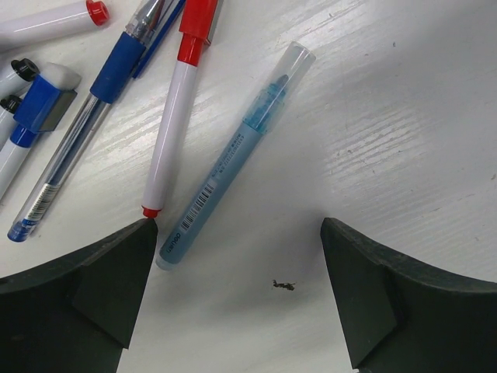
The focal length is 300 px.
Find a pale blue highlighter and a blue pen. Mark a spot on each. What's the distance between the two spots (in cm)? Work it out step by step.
Pale blue highlighter: at (262, 114), depth ≈ 13.4 cm
Blue pen: at (133, 42), depth ≈ 12.1 cm
Difference in the image plane ≈ 5.9 cm
Depth difference = 13.4 − 12.1 = 1.3 cm
Distance = √(difference in the image plane² + depth difference²) = √(5.9² + 1.3²) = 6.0 cm
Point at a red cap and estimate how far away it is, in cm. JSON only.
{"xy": [95, 15], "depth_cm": 12.1}
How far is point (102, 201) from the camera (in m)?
0.15
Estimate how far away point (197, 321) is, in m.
0.17
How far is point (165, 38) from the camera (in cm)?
12.9
